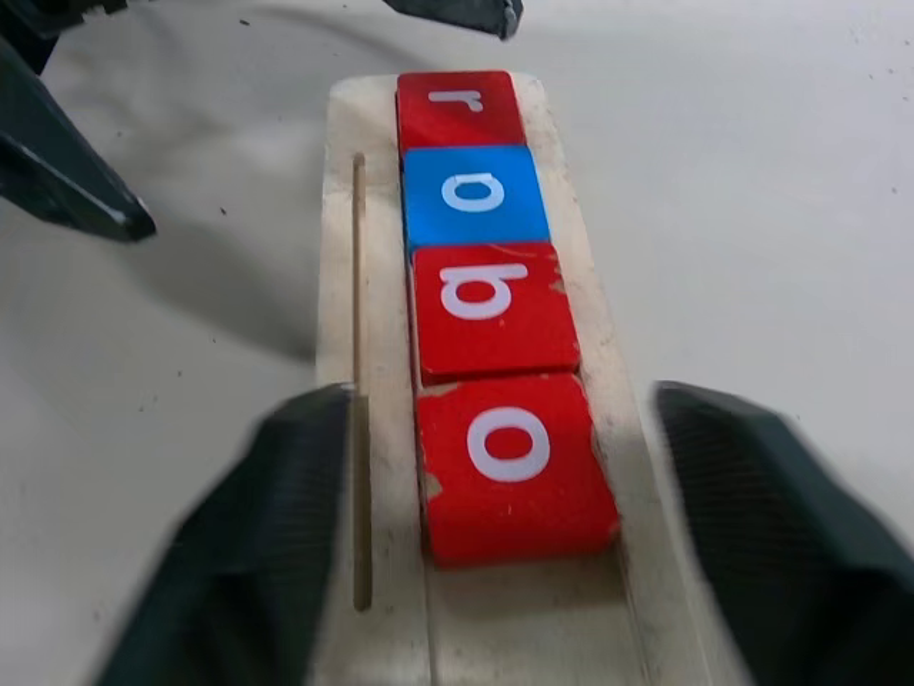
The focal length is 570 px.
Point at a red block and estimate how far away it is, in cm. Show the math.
Location: (516, 482)
Endpoints: (509, 379), (526, 557)
Size in the image = √((526 - 509)² + (557 - 379)²) = 179 px
Physical size ≈ 3.0 cm
Depth = focal length · physical size / size in the image = 570 · 3.0 / 179 = 9.6 cm
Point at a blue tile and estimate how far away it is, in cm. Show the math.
Location: (467, 196)
Endpoints: (405, 202), (538, 189)
Size in the image = √((538 - 405)² + (202 - 189)²) = 134 px
Physical size ≈ 3.1 cm
Depth = focal length · physical size / size in the image = 570 · 3.1 / 134 = 13.2 cm
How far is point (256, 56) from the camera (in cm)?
17.1
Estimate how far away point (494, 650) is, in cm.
8.5
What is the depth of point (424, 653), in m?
0.084
